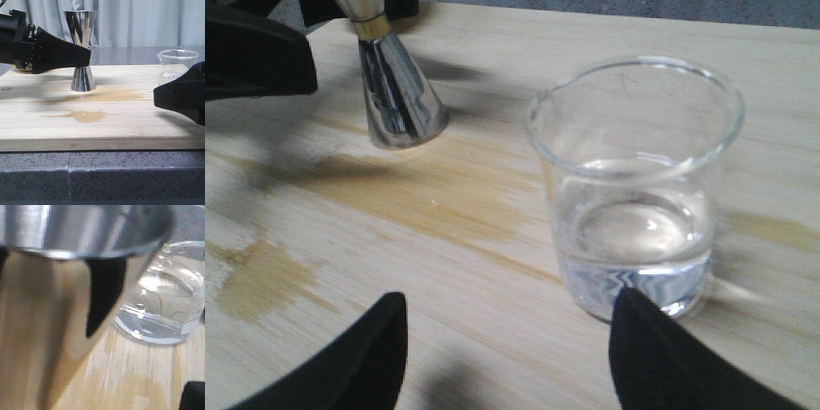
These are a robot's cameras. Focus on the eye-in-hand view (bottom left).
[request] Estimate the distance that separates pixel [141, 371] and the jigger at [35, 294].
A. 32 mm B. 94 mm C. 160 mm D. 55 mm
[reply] C.
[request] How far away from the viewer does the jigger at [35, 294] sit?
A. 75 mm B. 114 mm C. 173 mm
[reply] A.
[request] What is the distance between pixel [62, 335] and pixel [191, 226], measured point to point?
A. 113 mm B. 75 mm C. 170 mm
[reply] C.
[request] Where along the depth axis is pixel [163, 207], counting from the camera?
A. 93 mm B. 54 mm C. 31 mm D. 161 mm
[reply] A.
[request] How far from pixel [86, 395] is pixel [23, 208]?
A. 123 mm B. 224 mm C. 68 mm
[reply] A.
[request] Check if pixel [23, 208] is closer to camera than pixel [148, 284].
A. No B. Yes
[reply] B.
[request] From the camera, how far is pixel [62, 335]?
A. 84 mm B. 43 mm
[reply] A.
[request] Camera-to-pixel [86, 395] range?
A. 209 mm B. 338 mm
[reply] A.
